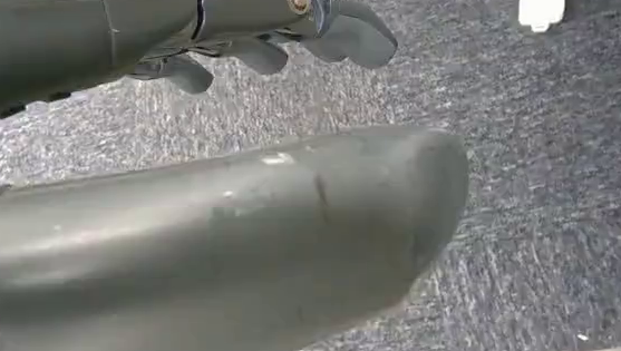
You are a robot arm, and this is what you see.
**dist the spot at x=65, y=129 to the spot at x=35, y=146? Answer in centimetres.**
I get 8 centimetres.

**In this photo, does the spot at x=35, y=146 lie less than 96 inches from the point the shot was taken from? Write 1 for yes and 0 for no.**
1

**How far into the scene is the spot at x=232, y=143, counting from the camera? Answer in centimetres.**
Around 84 centimetres.

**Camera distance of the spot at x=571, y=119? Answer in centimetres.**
About 68 centimetres from the camera.

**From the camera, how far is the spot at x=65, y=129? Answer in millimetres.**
971 millimetres, roughly.

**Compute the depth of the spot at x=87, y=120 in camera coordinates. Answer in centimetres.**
Roughly 96 centimetres from the viewpoint.

